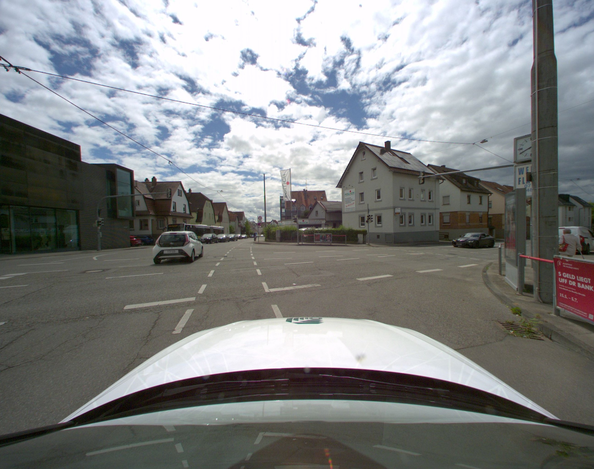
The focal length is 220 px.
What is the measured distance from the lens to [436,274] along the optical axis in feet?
26.8

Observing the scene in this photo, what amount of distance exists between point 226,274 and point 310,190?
61.4 metres

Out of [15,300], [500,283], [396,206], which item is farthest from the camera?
[396,206]

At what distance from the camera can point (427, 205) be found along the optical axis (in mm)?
28506

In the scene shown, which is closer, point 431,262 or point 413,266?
point 413,266

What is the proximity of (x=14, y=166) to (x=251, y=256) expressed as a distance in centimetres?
1938

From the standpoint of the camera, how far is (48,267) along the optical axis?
29.1ft

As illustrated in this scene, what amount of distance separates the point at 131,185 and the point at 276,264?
28950mm

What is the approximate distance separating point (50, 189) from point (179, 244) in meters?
18.5

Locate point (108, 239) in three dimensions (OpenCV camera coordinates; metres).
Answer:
(-21.62, 0.73, 25.00)

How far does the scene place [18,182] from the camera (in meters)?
16.3

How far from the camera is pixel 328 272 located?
7989 millimetres

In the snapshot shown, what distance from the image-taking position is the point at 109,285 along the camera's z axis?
18.9ft

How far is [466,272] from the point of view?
8.55 metres

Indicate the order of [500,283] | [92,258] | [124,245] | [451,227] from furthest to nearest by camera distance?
[451,227], [124,245], [92,258], [500,283]

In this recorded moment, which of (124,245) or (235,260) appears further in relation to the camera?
(124,245)

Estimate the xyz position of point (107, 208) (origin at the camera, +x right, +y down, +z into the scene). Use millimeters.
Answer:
(-21901, -2781, 25073)

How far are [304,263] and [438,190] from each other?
90.2 feet

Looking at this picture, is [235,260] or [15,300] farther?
[235,260]

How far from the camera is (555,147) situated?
181 inches

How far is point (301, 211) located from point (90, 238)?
1752 inches

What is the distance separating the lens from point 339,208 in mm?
34080

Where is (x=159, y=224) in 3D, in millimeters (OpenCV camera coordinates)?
(-23269, -1361, 36609)
